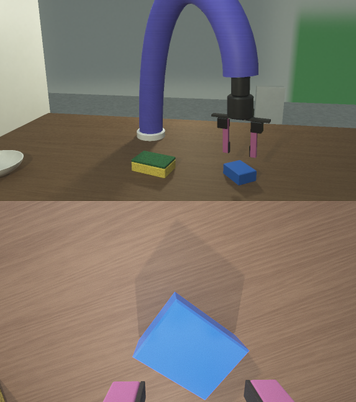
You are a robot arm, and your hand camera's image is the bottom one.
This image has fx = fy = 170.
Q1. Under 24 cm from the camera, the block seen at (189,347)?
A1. Yes

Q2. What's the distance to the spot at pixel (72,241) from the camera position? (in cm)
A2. 11.5

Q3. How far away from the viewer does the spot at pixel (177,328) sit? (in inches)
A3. 4.2

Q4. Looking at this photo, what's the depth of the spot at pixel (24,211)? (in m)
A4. 0.109

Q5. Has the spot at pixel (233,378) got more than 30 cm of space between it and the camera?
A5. No

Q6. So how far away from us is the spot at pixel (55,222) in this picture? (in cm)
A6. 11.2

